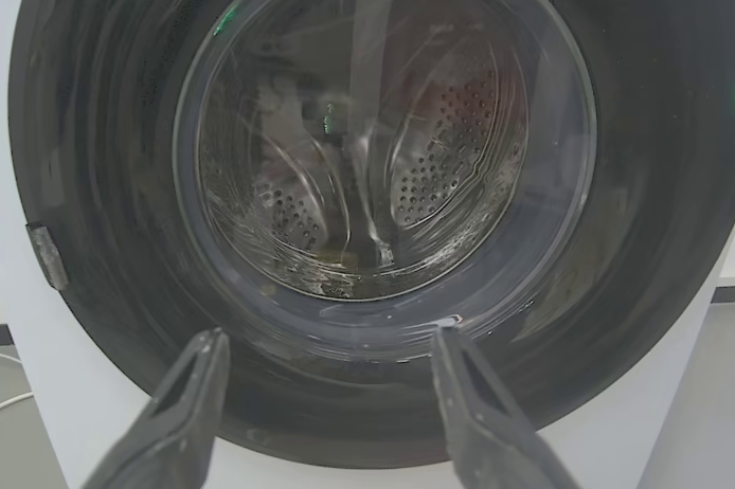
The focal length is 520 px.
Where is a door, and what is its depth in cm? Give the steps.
Location: (90, 160)
Opposite edges: (23, 207), (734, 207)
Apparent size = 734 - 23 = 711 px
True size: about 49.1 cm
Distance from the camera = focal length * true size / apparent size = 520 * 49.1 / 711 = 35.9 cm
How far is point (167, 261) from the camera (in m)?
0.394
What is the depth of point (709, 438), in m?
0.818
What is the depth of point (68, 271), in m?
0.368
